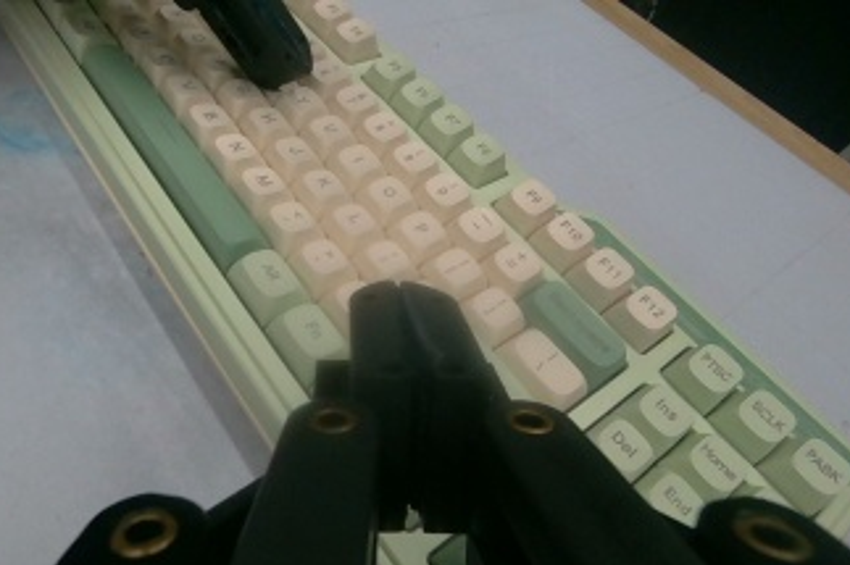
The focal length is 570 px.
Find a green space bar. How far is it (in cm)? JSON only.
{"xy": [219, 219], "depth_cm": 18.3}
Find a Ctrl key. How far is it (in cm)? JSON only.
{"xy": [806, 469], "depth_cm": 16.5}
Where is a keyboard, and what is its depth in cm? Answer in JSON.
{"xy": [327, 185], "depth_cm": 20.1}
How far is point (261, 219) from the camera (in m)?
0.191
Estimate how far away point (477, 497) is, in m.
0.077
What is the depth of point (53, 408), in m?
0.164
